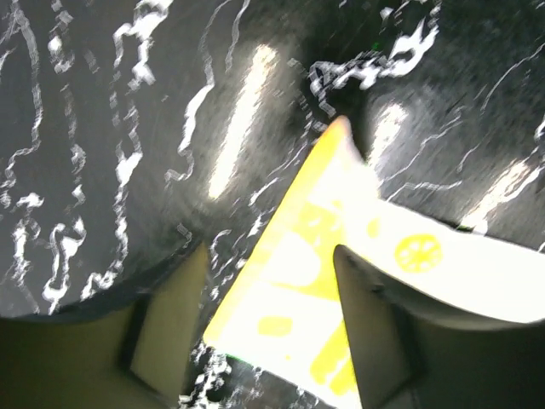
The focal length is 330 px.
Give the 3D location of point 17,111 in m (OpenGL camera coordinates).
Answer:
(-0.180, 0.068, -0.230)

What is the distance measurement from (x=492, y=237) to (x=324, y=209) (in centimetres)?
11.0

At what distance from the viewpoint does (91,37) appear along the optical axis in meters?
0.196

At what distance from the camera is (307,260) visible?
0.815 feet

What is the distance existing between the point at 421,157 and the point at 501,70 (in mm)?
57

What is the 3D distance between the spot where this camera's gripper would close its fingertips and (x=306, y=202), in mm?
82

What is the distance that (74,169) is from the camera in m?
0.246

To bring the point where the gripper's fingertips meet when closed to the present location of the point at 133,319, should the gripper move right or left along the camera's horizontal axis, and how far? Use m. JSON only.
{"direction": "left", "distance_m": 0.029}

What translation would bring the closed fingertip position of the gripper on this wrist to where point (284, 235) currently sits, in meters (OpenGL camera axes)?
(0.010, -0.001, -0.092)

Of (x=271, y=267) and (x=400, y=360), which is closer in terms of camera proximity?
(x=400, y=360)

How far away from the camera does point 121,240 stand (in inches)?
10.76

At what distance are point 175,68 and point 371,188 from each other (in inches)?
5.53

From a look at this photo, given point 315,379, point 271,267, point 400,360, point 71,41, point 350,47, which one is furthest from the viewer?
point 315,379

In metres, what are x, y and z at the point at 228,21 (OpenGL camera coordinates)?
(-0.025, 0.101, -0.179)

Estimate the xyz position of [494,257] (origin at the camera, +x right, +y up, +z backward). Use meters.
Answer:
(0.148, -0.034, -0.220)

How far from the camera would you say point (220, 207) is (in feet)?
0.785

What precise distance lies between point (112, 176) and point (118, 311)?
197 millimetres

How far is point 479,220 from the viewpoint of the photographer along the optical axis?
0.209 meters

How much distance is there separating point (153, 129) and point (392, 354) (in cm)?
19.6

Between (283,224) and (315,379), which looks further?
(315,379)

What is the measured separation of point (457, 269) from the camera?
23.0 centimetres

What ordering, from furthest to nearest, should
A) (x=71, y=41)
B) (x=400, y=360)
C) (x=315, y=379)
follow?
(x=315, y=379) → (x=71, y=41) → (x=400, y=360)

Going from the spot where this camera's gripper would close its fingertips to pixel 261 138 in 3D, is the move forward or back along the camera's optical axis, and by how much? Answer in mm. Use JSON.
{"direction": "forward", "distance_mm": 59}

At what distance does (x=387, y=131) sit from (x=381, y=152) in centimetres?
1.3

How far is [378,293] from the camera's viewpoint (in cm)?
9.1

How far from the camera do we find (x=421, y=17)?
16.2 centimetres

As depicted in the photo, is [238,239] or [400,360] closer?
[400,360]
